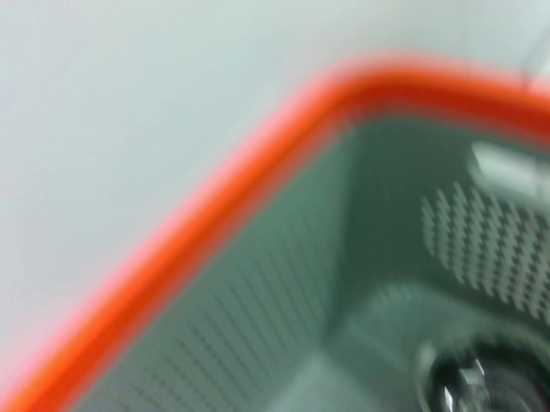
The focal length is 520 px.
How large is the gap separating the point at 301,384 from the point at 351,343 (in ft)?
0.160

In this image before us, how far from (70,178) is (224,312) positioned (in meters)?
0.121

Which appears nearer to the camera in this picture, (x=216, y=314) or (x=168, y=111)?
(x=168, y=111)

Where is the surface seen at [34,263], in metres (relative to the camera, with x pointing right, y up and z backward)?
(-0.098, -0.023, -0.220)

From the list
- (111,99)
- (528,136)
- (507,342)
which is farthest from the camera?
(507,342)

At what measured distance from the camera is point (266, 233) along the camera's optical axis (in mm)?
290

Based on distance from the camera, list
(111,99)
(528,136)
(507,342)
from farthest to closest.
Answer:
(507,342) > (528,136) > (111,99)

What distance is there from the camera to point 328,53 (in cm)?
28.1

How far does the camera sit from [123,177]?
22.9 cm

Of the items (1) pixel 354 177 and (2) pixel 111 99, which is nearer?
(2) pixel 111 99

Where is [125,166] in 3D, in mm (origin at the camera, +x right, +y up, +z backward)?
(-62, 18, -227)

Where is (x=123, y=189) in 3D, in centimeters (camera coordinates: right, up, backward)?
(-6.4, 0.9, -23.1)

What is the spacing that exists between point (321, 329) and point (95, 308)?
0.610 ft

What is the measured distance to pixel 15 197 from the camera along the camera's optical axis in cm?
20.3

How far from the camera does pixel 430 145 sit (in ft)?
0.955

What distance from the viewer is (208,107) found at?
241 millimetres

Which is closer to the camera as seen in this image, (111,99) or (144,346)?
(111,99)

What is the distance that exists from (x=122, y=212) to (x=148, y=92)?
0.055 meters

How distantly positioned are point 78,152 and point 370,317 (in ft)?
0.896

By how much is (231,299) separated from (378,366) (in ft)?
0.494

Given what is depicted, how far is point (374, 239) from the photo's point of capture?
0.366 m

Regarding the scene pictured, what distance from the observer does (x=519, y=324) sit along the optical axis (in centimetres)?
36.5

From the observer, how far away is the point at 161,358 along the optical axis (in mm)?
275
